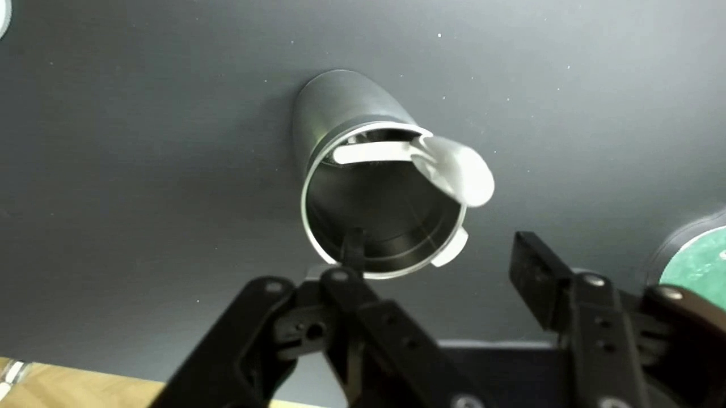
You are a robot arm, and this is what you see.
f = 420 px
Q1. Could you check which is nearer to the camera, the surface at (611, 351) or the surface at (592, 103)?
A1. The surface at (611, 351) is closer to the camera.

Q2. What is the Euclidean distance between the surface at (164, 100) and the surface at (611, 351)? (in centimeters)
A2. They're about 40.5 cm apart.

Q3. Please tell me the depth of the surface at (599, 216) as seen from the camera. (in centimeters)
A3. It's roughly 51.3 cm from the lens.

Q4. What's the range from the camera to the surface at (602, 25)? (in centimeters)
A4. 42.1 cm.

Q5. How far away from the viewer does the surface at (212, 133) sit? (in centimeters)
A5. Its depth is about 40.6 cm.

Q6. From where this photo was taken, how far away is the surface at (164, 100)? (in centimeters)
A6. Close to 38.8 cm.

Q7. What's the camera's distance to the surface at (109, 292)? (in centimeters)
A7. Roughly 45.6 cm from the viewpoint.

